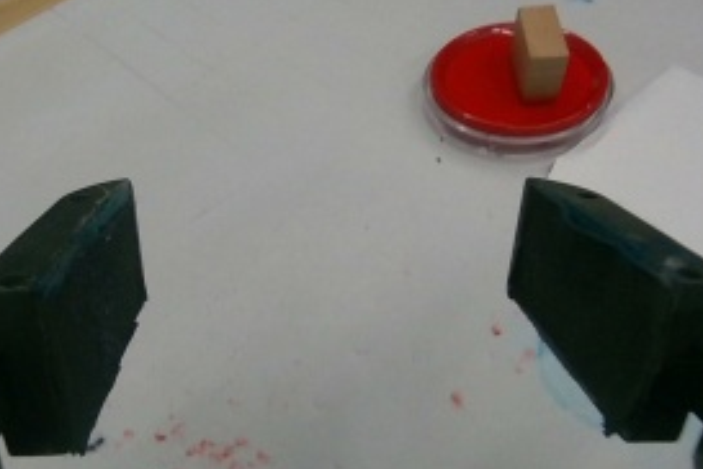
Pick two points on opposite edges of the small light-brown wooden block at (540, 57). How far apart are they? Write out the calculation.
True size ≈ 3.9 cm
Opposite edges: (540, 6), (540, 99)
Size in pixels = 99 − 6 = 93 px
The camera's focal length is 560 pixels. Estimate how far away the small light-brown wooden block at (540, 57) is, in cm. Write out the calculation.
Depth = focal length × true size ÷ size in pixels = 560 × 3.9 ÷ 93 = 23.5 cm
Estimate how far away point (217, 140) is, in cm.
27.2
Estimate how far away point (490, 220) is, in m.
0.22
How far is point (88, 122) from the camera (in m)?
0.29
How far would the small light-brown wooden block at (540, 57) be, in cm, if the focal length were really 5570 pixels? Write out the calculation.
Depth = focal length × true size ÷ size in pixels = 5570 × 3.9 ÷ 93 = 233.6 cm
